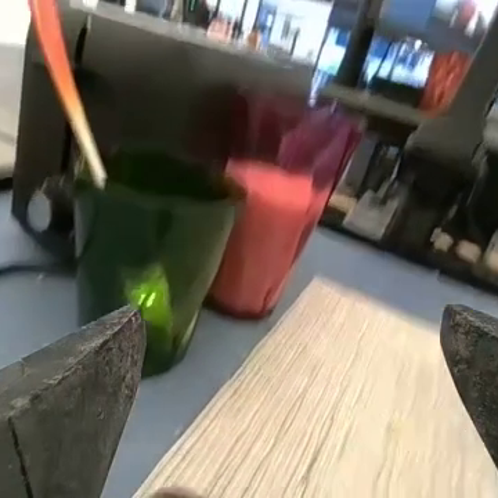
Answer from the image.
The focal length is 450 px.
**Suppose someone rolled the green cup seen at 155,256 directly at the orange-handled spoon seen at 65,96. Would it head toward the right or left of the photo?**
Left.

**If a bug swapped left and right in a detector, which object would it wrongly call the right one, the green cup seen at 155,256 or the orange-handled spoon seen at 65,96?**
The orange-handled spoon.

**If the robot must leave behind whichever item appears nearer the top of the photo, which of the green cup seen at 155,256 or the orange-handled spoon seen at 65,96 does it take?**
The green cup.

